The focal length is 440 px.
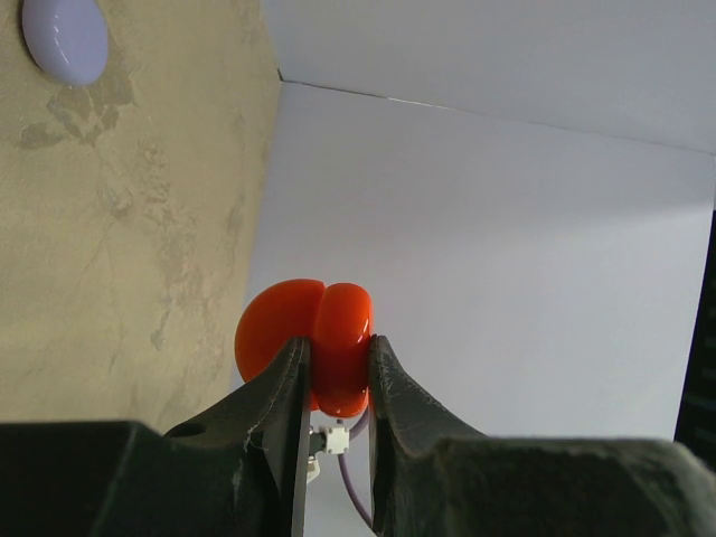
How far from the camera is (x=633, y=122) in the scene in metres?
0.82

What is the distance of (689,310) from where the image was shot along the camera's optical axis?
2.918ft

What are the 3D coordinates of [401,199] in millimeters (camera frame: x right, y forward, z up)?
(73, 851, 142)

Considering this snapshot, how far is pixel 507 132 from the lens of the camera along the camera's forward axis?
878 mm

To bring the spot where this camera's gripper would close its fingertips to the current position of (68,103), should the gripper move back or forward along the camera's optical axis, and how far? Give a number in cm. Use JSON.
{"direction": "forward", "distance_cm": 10.2}

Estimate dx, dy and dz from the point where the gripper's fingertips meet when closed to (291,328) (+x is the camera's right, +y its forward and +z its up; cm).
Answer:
(-1.8, 0.9, 0.5)

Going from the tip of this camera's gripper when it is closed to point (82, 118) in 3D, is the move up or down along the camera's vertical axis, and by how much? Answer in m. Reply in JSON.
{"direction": "up", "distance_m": 0.120}

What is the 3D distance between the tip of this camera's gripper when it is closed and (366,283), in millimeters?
685

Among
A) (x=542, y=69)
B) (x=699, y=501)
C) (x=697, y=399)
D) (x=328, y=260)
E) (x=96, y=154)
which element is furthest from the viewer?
(x=697, y=399)

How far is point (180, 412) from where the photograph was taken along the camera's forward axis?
535mm

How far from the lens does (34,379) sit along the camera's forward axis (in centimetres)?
25.8

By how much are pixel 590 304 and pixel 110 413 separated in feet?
2.77

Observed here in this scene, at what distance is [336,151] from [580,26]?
1.468 ft

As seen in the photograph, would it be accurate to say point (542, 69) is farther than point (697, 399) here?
No

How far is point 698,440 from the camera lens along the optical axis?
2379 mm

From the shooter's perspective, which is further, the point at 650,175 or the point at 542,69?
the point at 650,175

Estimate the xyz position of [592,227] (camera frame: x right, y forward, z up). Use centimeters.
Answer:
(46.6, 88.0, 9.1)

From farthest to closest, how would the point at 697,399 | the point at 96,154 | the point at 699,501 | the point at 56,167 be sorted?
the point at 697,399
the point at 96,154
the point at 56,167
the point at 699,501

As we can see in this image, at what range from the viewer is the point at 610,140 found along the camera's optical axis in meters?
0.89

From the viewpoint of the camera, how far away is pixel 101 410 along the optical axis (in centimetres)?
34.2

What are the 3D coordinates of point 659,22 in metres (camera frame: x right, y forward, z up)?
(0.387, 0.563, 0.326)

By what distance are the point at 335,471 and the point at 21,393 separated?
64.8 cm

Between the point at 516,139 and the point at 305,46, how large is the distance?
448mm

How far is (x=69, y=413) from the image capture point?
30.0cm

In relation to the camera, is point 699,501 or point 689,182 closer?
point 699,501

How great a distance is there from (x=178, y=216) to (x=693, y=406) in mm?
2929

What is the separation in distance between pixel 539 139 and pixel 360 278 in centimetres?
46.4
